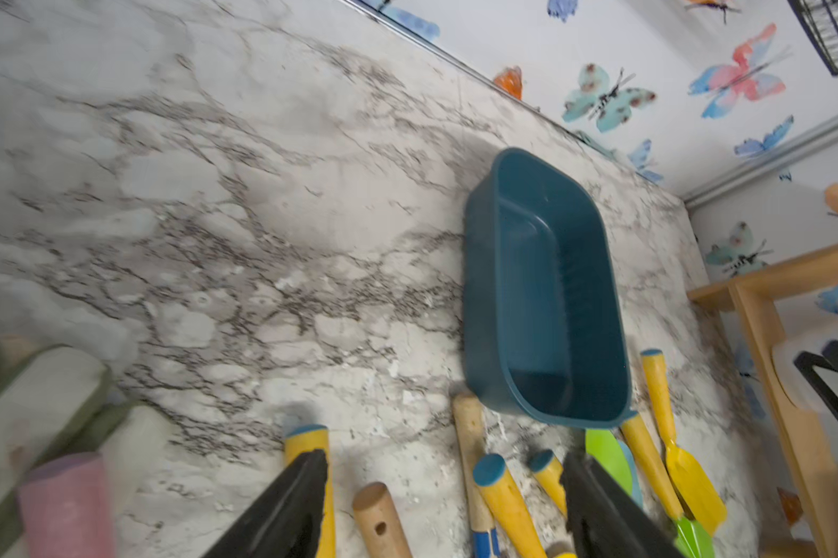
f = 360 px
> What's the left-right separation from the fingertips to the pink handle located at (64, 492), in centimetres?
16.2 cm to the left to line up with the pink handle located at (64, 492).
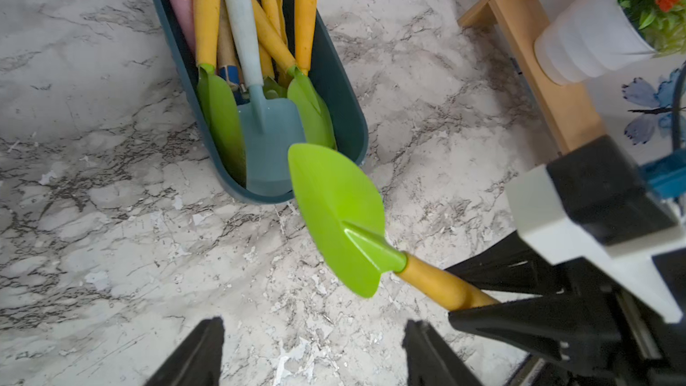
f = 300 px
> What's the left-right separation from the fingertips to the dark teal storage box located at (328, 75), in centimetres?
1.9 cm to the right to line up with the dark teal storage box located at (328, 75).
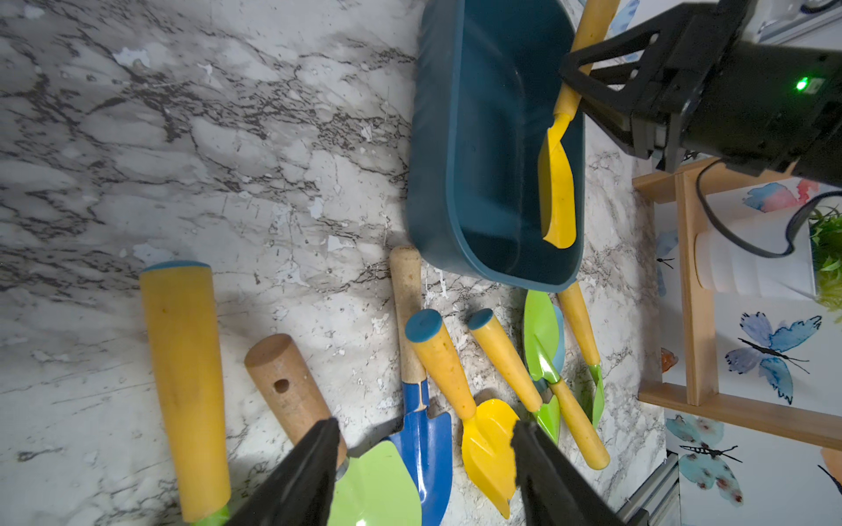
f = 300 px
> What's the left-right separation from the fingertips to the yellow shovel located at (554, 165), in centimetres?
10.3 cm to the right to line up with the yellow shovel located at (554, 165).
